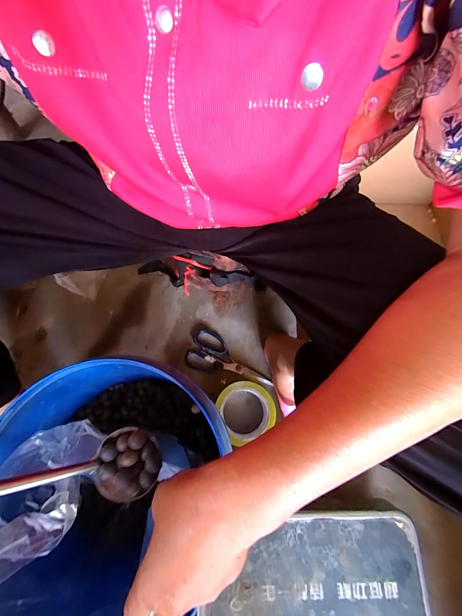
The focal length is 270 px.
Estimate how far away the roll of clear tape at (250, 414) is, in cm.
50.5
